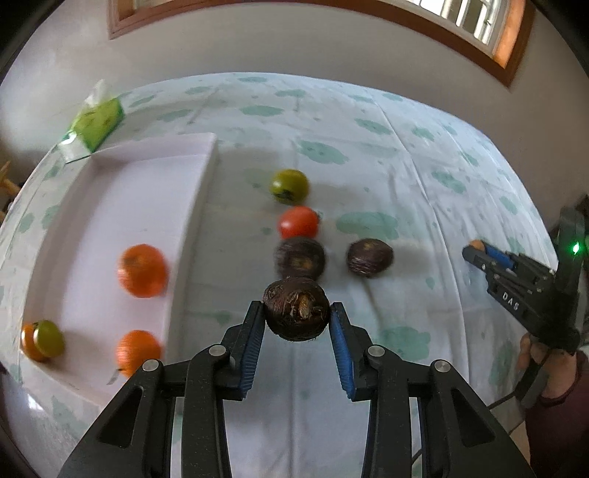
Give an estimate of the distance between pixel x=258, y=252 and pixel x=181, y=72. Report lengths in cm. Number only. Answer: 81.4
When you look at this picture and think about how far things are from the camera, which would you say is nearer, pixel x=181, y=72 or pixel x=278, y=333? Answer: pixel x=278, y=333
depth of pixel x=115, y=358
Report lengths in cm. Number only. Answer: 12.5
From the camera, how far is pixel x=274, y=107, in cm? Number only. Answer: 32.4
Does pixel x=293, y=95 fall at a range of less than 20 cm from the camera? Answer: No.
Give an estimate of the distance between pixel x=274, y=107 and pixel x=389, y=317. Report lengths in cm. Number only. Answer: 34.9
